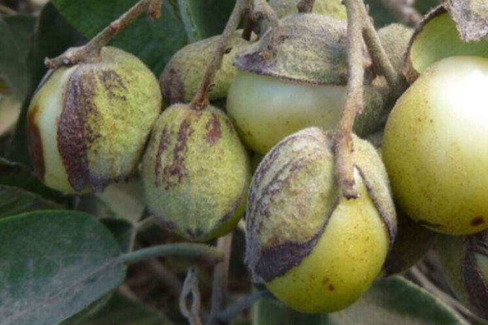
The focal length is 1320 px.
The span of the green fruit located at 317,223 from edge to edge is 1.9 cm.
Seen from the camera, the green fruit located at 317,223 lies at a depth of 16.9 cm.
